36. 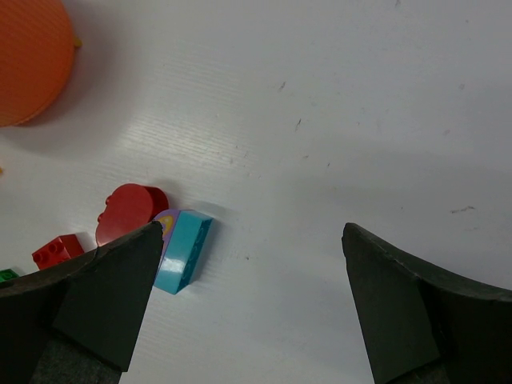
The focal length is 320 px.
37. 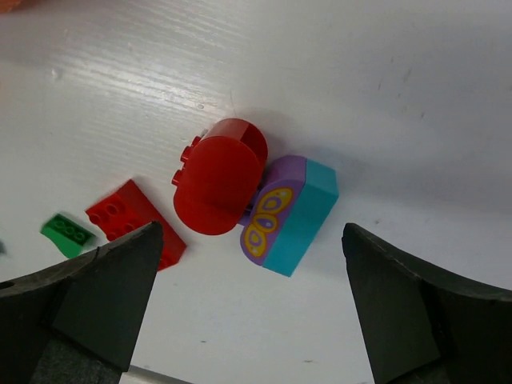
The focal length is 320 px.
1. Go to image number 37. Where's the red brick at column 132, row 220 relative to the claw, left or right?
Left.
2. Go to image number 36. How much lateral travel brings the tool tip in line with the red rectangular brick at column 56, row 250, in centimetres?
17.3 cm left.
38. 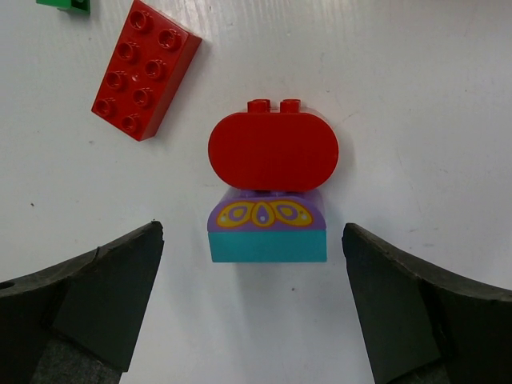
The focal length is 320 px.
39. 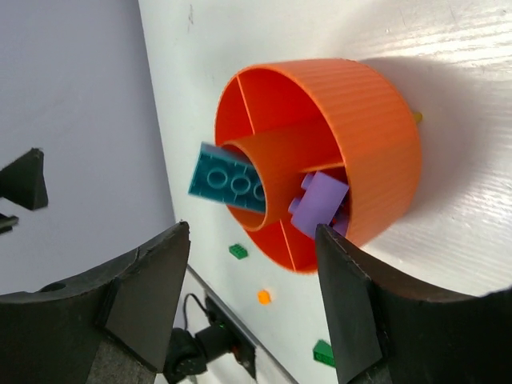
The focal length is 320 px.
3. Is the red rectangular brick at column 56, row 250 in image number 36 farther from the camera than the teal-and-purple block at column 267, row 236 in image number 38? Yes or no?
Yes.
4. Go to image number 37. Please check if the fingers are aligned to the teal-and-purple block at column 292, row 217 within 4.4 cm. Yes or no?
Yes.
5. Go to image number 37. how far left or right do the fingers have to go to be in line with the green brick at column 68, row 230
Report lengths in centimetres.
13.9 cm left.
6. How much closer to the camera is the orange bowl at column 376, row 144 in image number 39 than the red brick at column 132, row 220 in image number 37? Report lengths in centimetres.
2.9 cm.
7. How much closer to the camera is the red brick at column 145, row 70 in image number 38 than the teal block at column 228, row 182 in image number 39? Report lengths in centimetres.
5.2 cm.
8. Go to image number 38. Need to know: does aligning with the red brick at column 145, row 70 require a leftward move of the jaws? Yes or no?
Yes.
